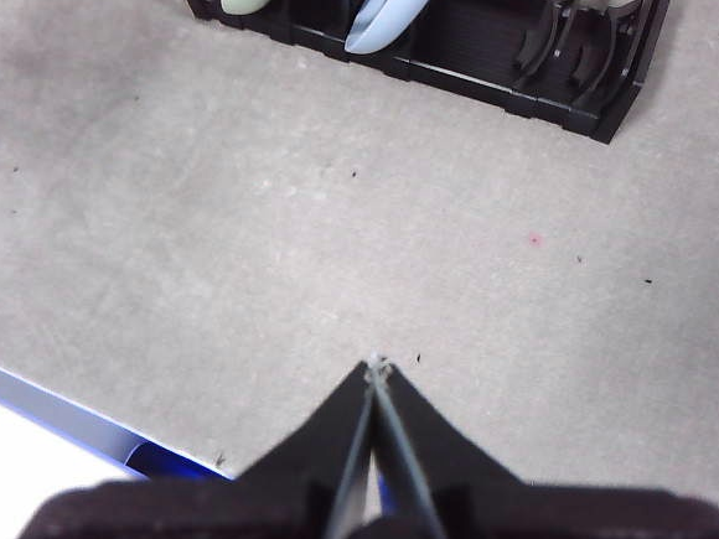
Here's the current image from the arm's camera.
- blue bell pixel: blue bell not found
- the spot at pixel (x=465, y=244) z-depth: 0.446 m
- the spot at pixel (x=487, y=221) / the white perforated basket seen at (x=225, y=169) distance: no white perforated basket in this image
